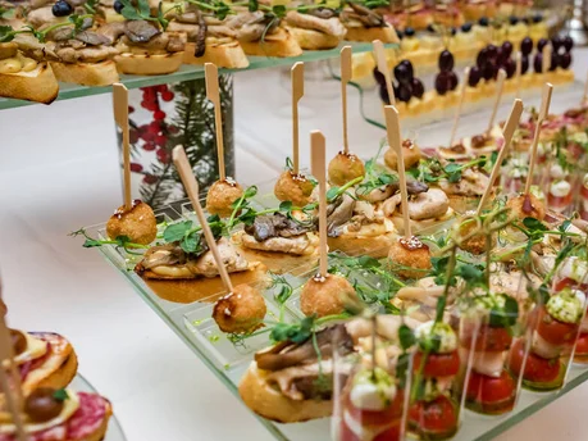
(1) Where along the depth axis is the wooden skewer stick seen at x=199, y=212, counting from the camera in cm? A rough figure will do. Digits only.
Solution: 59
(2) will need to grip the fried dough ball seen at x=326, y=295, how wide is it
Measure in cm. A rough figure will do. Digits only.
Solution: 3
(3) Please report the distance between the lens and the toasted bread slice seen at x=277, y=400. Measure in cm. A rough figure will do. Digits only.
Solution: 56
